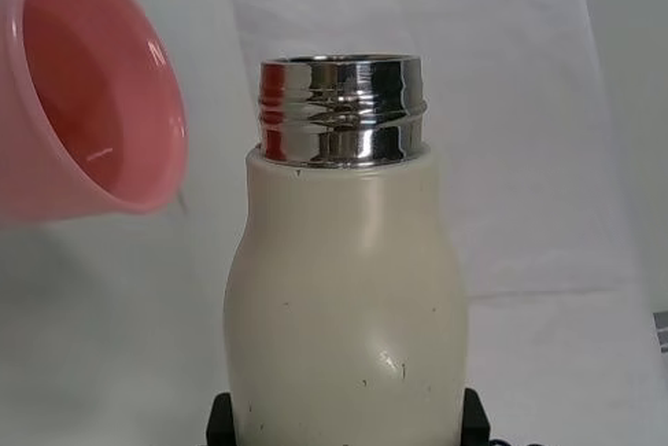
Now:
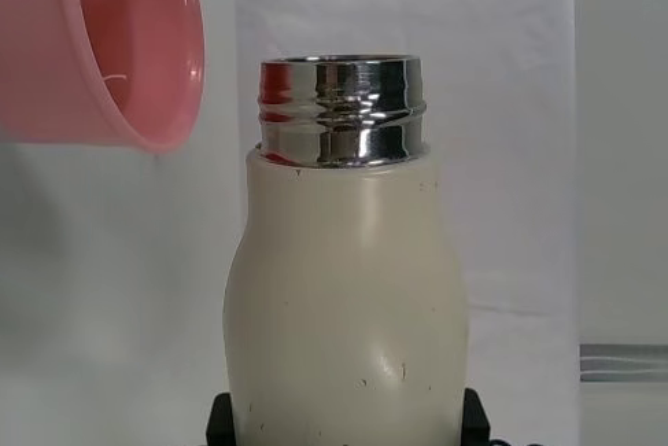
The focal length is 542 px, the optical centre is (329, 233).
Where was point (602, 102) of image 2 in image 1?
[633, 58]
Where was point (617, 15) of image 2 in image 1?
out of view
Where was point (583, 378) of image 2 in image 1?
[666, 348]
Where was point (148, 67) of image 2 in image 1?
[134, 133]
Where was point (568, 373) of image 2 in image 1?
[643, 347]
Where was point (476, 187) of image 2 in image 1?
[510, 172]
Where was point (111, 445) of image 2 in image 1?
out of view
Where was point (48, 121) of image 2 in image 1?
[41, 206]
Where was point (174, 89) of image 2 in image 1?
[160, 150]
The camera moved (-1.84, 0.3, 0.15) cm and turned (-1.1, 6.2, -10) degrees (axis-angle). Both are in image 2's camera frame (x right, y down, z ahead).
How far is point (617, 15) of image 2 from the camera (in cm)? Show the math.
Match in image 1: out of view, so can't triangulate
Estimated depth: about 65.9 cm
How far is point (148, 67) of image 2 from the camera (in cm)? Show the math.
Match in image 1: (134, 133)
Lens distortion: small
Corrected for the turn = (134, 133) rotated by (1.1, -6.2, 10) degrees = (87, 78)
Disparity in x = 87 - 148 = -61 px
Pixels from centre = 87 - 329 = -242 px
Depth = (focal length * move right - pixels from centre * move ahead) / disparity = (542 * (-1.84) - (-242) * 0.15) / (-61) = (-997.28 - (-36.3)) / (-61) = -960.98 / (-61) = 15.8 cm
